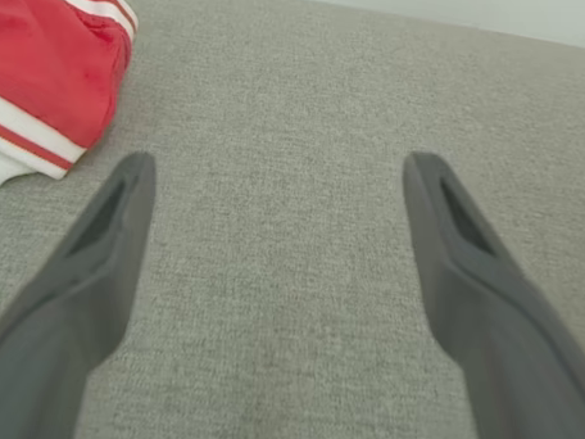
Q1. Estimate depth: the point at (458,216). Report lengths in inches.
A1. 3.6

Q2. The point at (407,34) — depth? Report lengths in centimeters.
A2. 36.0

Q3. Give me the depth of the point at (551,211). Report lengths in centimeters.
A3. 25.2

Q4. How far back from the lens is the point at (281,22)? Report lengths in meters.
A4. 0.340

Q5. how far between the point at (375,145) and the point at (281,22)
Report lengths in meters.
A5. 0.119

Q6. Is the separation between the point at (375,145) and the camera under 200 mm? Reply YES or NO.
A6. NO

